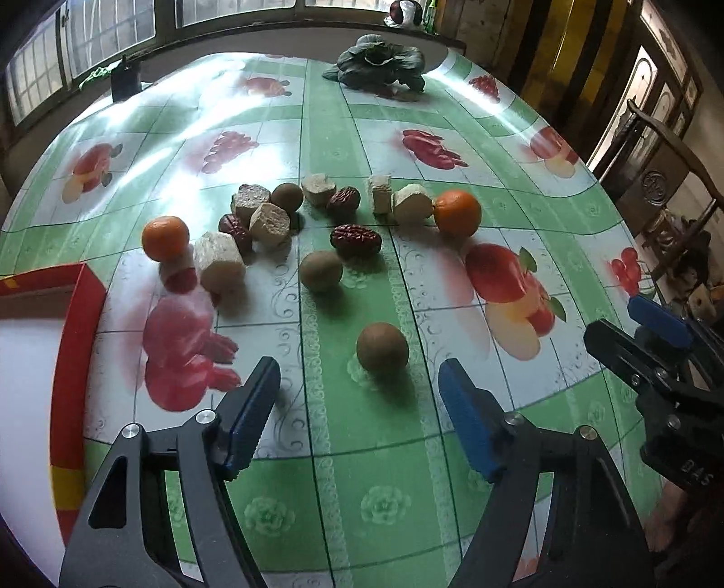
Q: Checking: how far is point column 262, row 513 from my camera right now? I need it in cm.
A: 8.9 cm
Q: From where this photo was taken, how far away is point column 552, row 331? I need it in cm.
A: 15.7 cm
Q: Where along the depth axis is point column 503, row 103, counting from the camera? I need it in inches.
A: 13.1 in
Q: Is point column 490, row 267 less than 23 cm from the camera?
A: Yes
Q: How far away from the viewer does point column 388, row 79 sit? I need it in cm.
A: 37.4 cm
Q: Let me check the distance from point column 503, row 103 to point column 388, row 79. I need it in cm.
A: 19.9 cm
